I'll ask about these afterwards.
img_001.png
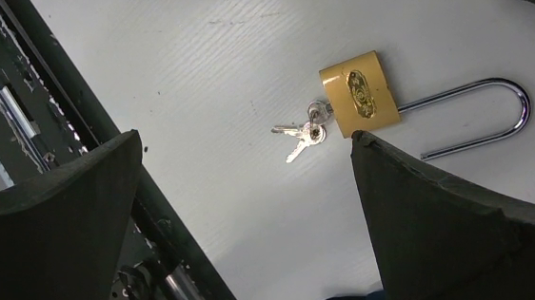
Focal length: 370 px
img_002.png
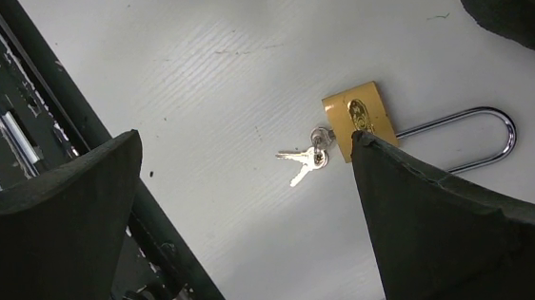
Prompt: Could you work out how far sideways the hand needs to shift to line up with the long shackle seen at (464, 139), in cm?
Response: Measured left/right from the fingertips, the long shackle seen at (464, 139) sits 17.0 cm right.

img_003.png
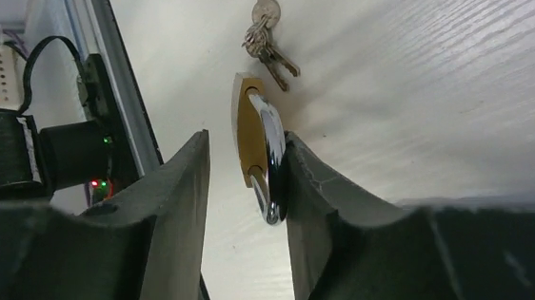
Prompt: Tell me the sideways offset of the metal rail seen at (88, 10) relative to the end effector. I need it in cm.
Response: Measured left/right from the fingertips, the metal rail seen at (88, 10) sits 17.6 cm left.

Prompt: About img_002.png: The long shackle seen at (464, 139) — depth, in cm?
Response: The range from the camera to the long shackle seen at (464, 139) is 28.9 cm.

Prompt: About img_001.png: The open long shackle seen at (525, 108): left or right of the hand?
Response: To center on the open long shackle seen at (525, 108), the arm must translate right.

